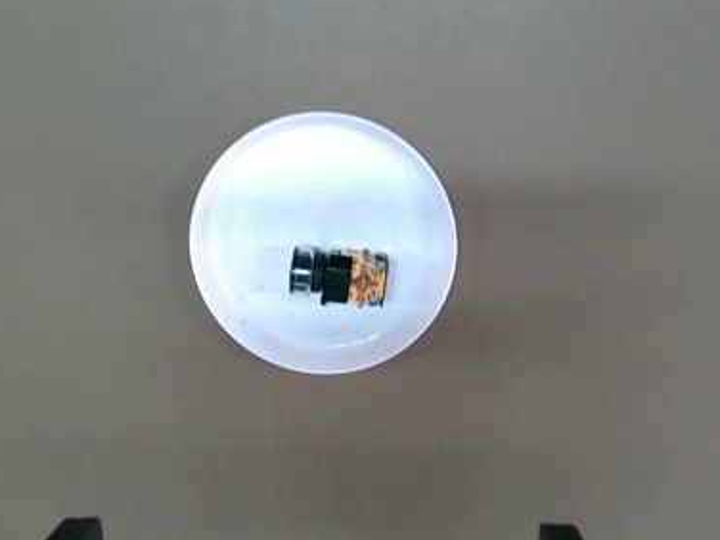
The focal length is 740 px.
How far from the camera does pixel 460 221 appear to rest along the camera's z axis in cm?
52.3

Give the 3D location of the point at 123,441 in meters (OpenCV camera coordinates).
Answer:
(-0.183, 0.133, 0.576)

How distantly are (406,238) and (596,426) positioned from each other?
20.2 cm

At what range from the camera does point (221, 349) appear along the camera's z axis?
1.822 feet

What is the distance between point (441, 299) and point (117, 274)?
9.30 inches

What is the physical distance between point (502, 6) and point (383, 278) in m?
0.20

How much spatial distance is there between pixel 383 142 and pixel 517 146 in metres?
0.09

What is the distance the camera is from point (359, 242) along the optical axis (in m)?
0.53

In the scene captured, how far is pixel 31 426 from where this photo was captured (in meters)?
0.58

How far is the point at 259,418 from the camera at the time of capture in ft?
1.86

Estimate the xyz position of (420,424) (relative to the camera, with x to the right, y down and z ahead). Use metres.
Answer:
(0.046, 0.117, 0.559)

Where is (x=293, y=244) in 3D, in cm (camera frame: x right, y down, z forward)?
(-4.7, -1.8, 53.3)

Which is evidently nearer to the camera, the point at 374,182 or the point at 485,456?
the point at 374,182

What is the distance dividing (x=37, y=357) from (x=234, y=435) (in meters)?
0.16

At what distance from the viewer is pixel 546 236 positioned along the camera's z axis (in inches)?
20.58

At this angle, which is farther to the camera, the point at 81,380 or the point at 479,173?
the point at 81,380

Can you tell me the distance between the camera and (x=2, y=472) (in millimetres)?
588

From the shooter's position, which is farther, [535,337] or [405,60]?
[535,337]

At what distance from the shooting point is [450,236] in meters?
0.51

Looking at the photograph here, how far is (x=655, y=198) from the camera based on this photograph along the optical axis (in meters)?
0.51

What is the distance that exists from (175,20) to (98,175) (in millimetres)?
121
